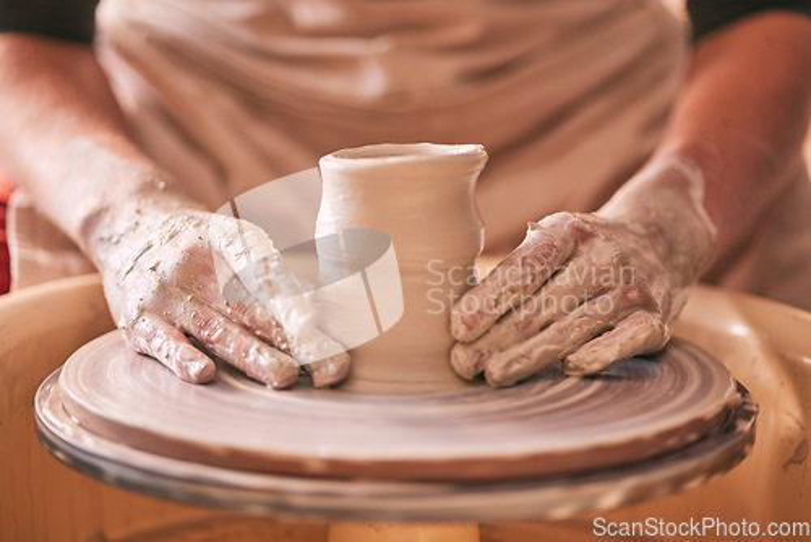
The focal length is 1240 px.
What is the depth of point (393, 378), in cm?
67.2
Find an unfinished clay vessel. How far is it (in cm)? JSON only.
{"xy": [420, 253], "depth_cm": 67.1}
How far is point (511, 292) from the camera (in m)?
0.668
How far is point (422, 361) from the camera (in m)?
0.676
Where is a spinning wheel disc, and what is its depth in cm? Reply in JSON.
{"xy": [399, 421], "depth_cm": 62.1}
